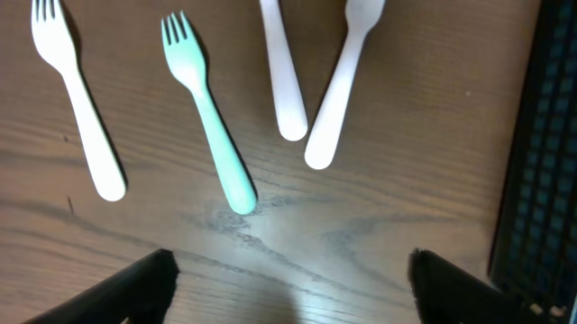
Q: If the white fork near (50,34) is nudged a bit to the left in the camera view, does the horizontal gap between it and the white handle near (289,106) shrink?
a. no
b. yes
A: a. no
Q: A scan reads the image's pixels row by row starting from the bottom. Which does it reach first, the teal fork near (183,53) or the white handle?
a. the white handle
b. the teal fork
A: a. the white handle
Q: Viewed from the camera, which direction does the teal fork near (183,53) move if it trades places with the white handle: right or left?
a. left
b. right
A: b. right
Q: If you crop this photo from the bottom edge upward, is the teal fork near (183,53) the last of the two to be cut away, compared with the white handle?
a. yes
b. no
A: a. yes
Q: Coming at the white fork near (50,34) from the side nearest the gripper: is that from the left or right in the image?
a. right
b. left
A: a. right
